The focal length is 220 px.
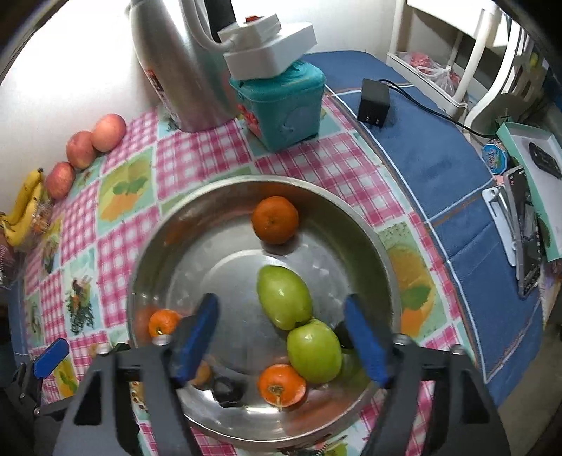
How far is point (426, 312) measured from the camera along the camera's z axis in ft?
0.528

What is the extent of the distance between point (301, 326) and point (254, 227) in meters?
0.087

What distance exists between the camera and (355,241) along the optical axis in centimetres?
16.8

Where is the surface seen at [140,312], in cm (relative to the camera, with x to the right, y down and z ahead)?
(-13.1, 6.7, 16.3)

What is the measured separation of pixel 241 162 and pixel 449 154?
11.05 inches

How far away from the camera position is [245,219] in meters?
0.204

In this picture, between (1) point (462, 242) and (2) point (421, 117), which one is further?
(2) point (421, 117)

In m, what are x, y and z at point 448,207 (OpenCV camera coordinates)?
(0.193, -0.039, 0.191)

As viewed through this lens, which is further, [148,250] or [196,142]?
[196,142]

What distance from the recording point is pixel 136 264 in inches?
6.68

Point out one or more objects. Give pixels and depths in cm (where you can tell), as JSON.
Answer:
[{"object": "small dark fruit", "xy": [227, 388], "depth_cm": 14.3}, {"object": "black adapter", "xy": [373, 102], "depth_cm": 20.1}, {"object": "teal box", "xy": [281, 105], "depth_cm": 16.5}, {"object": "steel bowl", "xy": [169, 225], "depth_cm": 18.2}, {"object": "phone", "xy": [526, 239]}]

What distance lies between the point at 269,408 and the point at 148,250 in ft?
0.593

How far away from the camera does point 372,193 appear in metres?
0.204

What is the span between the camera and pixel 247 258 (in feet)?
0.643

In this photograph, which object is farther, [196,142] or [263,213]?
[196,142]

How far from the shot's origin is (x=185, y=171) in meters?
0.236

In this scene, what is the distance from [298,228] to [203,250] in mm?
94

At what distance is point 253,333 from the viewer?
0.573 ft
